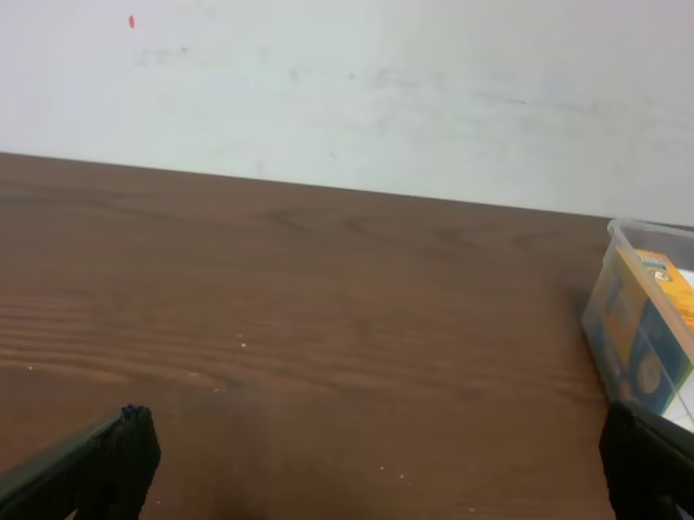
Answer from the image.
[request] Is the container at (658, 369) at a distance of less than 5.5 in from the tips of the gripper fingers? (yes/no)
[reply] no
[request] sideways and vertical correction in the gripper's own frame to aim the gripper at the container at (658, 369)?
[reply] 7.4 in to the right; 4.8 in down
